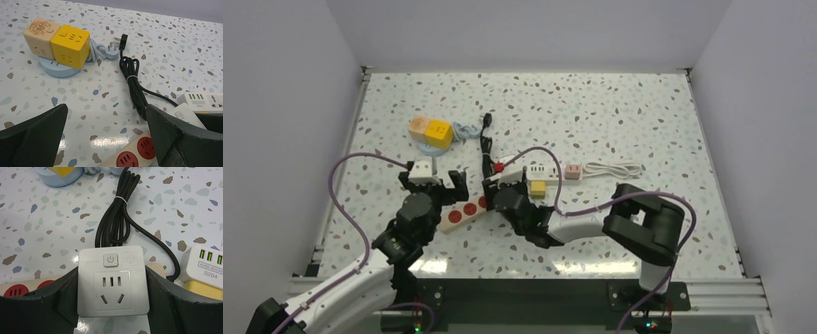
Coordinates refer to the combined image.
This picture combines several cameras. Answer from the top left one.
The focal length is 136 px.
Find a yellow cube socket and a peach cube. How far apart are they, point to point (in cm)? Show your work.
Yellow cube socket: at (69, 44), depth: about 25.3 cm
Peach cube: at (39, 34), depth: about 25.5 cm
Gap across the image: about 6.1 cm
Depth gap = 25.5 - 25.3 = 0.2 cm
Distance = sqrt(gap across the image^2 + depth gap^2) = sqrt(6.1^2 + 0.2^2) = 6.1 cm
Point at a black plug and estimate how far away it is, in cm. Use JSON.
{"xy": [122, 38], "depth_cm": 37.5}
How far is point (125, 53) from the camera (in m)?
0.40
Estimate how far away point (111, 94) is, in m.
0.31
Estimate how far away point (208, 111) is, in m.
0.30
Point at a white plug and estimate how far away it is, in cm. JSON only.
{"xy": [111, 53], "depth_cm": 35.2}
